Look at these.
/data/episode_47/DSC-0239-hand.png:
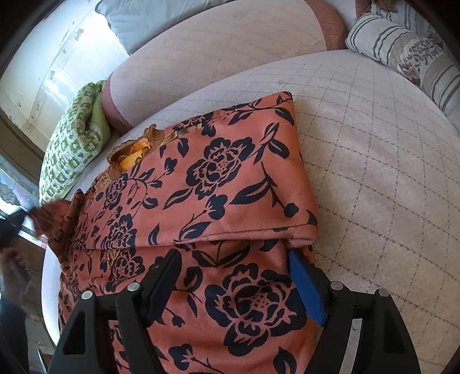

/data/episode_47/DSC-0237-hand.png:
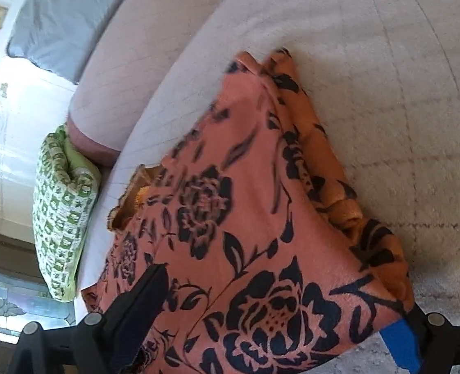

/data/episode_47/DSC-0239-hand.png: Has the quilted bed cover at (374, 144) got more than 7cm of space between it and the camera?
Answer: Yes.
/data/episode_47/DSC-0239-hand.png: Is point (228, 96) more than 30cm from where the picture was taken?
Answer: No.
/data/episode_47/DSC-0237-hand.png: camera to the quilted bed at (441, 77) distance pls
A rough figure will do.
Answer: From the lens, the quilted bed at (441, 77) is about 10cm away.
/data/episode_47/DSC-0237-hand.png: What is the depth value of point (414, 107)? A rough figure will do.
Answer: Point (414, 107) is at a depth of 11cm.
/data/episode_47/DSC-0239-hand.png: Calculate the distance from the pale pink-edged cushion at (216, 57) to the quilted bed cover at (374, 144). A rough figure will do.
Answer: Measured in 3D, the distance from the pale pink-edged cushion at (216, 57) to the quilted bed cover at (374, 144) is 38cm.
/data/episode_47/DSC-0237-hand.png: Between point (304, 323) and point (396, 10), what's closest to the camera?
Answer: Comparing how far point (304, 323) and point (396, 10) are from the camera, the nearer is point (304, 323).
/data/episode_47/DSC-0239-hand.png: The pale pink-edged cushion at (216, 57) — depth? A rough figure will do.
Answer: From the lens, the pale pink-edged cushion at (216, 57) is about 31cm away.
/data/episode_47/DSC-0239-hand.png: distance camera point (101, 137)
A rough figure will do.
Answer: Point (101, 137) lies at roughly 43cm from the camera.
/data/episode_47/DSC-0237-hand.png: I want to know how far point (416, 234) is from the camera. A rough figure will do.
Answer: Point (416, 234) lies at roughly 10cm from the camera.
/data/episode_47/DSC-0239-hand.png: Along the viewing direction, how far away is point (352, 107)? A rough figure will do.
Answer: Seen from the camera, point (352, 107) lies at a depth of 13cm.
